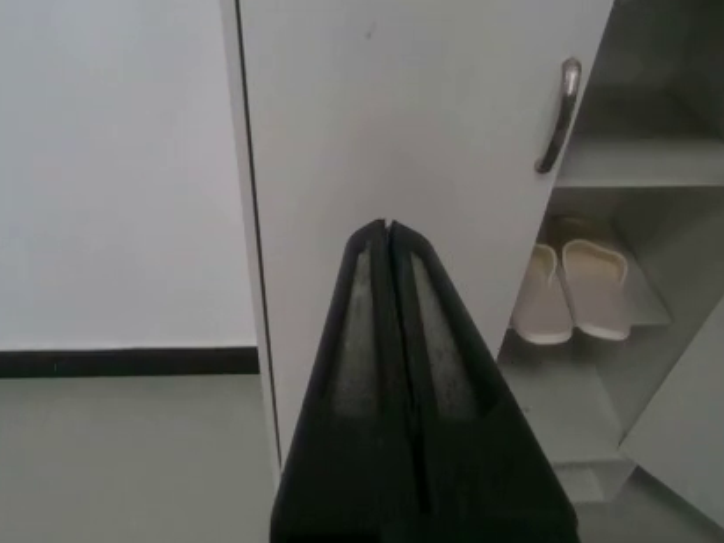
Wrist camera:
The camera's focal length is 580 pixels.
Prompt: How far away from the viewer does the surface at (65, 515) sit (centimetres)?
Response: Approximately 83.4 cm.

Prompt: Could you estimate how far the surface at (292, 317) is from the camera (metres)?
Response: About 0.527 m from the camera.

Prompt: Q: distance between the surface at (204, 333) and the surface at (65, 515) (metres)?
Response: My estimate is 0.337 m.

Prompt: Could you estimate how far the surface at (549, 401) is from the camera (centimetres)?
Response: Somewhere near 87.9 cm.

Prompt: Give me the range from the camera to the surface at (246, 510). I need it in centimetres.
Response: Around 86.0 cm.

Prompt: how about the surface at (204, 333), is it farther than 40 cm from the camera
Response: yes

